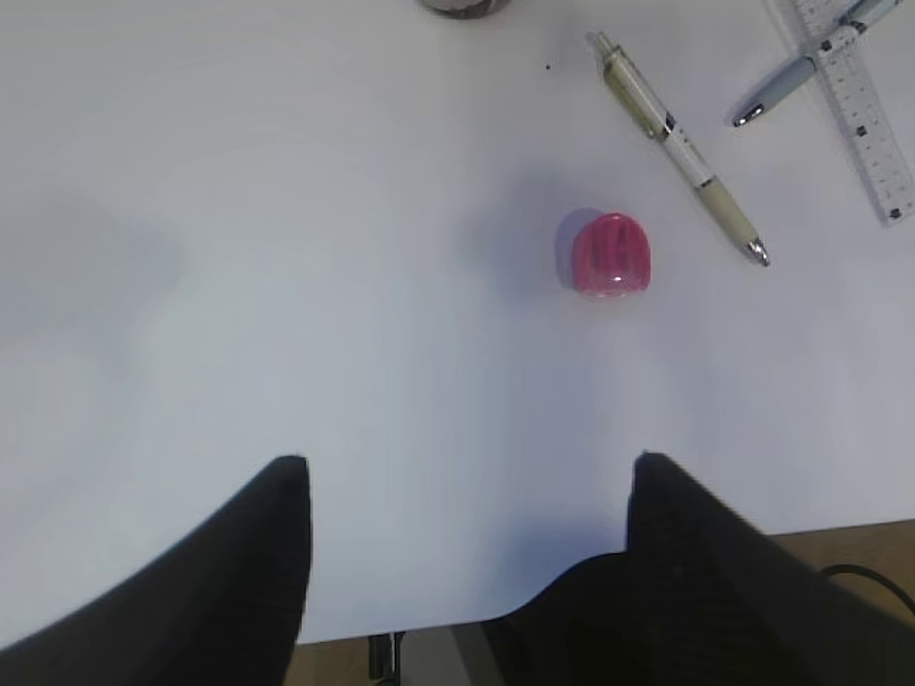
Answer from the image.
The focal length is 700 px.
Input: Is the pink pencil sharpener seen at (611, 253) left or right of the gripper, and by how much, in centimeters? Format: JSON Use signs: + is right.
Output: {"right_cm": 7.2}
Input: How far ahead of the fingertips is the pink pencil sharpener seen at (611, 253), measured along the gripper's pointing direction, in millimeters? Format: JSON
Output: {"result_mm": 237}
